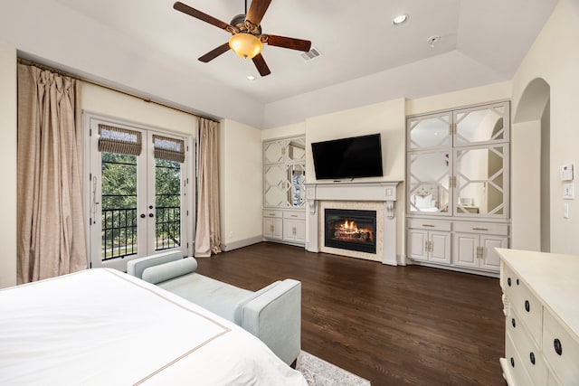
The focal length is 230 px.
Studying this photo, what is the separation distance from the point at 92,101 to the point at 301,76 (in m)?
3.22

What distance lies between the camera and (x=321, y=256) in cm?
468

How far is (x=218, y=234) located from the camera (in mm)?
4965

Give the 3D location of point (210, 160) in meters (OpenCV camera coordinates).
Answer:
(-1.68, -0.69, 4.88)

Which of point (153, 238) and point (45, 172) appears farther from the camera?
point (153, 238)

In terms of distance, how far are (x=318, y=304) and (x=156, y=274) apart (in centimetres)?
171

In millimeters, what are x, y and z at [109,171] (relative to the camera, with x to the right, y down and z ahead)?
(-2808, -338, 3570)

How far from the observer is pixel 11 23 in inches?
92.3

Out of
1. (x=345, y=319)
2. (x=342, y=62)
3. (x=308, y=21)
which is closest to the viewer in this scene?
(x=345, y=319)

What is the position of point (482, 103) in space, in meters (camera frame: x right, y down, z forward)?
(3.03, -1.40, 3.59)

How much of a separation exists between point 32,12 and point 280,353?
3.99m

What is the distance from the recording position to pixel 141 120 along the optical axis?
3.85 m

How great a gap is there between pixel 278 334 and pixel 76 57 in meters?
3.86

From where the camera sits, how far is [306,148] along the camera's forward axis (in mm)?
5184

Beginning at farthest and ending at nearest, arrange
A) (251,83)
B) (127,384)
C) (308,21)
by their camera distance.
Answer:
1. (251,83)
2. (308,21)
3. (127,384)

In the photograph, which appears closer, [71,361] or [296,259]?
[71,361]

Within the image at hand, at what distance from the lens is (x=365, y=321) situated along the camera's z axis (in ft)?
7.45

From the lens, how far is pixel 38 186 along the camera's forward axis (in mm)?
2842

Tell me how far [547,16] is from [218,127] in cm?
497

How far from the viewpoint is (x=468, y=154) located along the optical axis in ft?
12.3

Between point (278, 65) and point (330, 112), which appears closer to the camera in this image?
point (278, 65)

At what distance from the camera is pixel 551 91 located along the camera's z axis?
211 centimetres

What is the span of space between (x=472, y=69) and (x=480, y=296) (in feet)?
10.4
